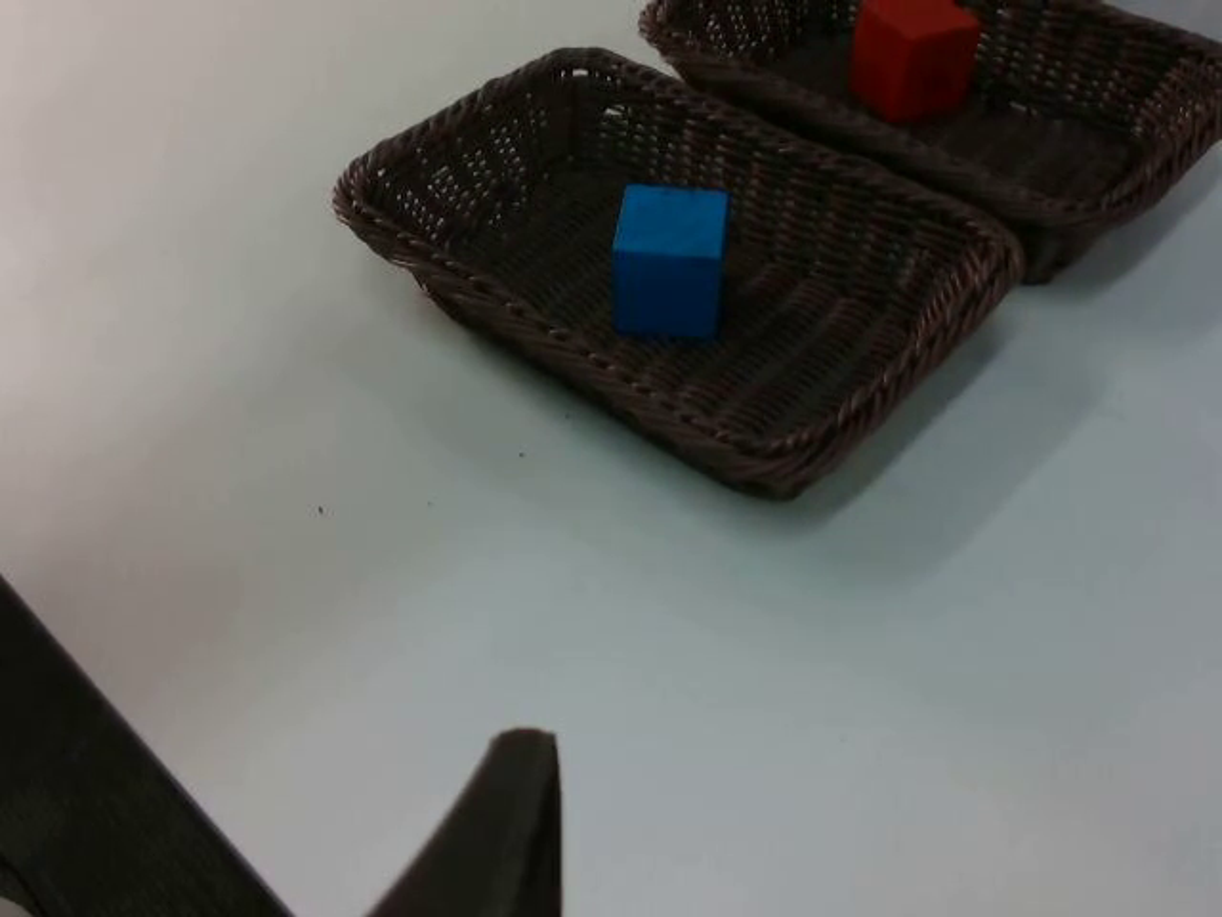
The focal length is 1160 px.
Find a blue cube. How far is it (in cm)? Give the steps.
Location: (669, 249)
Opposite edges: (661, 335), (674, 188)
Apparent span = sqrt((674 - 661)^2 + (335 - 188)^2) = 148 px
Physical span ≈ 6.9 cm
Depth = focal length * physical span / apparent span = 1160 * 6.9 / 148 = 54.1 cm
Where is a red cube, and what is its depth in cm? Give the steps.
Location: (913, 46)
Opposite edges: (852, 61), (972, 61)
Apparent span = 972 - 852 = 120 px
Physical span ≈ 6.5 cm
Depth = focal length * physical span / apparent span = 1160 * 6.5 / 120 = 62.8 cm
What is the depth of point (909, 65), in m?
0.633
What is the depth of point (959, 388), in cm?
54.9
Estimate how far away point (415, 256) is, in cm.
52.8
